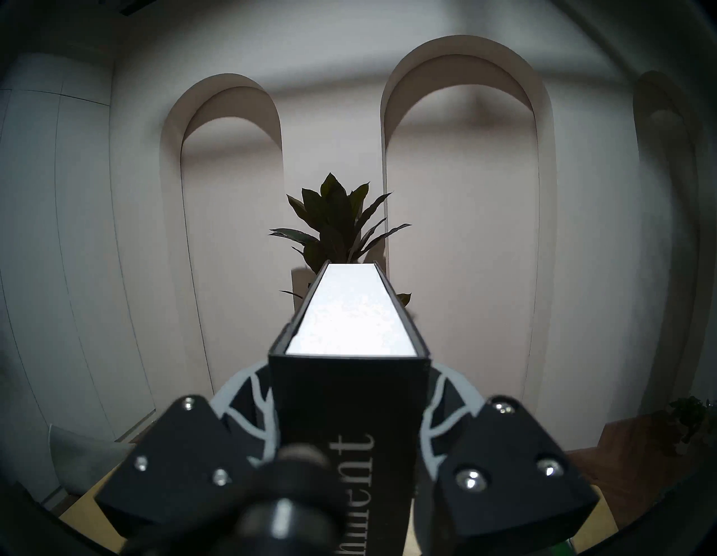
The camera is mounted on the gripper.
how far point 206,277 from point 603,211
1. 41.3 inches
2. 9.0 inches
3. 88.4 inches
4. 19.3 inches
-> 3
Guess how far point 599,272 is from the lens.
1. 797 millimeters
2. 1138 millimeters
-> 2
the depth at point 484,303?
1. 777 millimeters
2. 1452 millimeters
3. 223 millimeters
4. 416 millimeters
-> 2
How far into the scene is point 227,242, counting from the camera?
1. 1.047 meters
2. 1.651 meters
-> 2
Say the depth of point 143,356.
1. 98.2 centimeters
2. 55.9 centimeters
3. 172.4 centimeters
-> 3
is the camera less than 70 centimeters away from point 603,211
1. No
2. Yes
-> 1
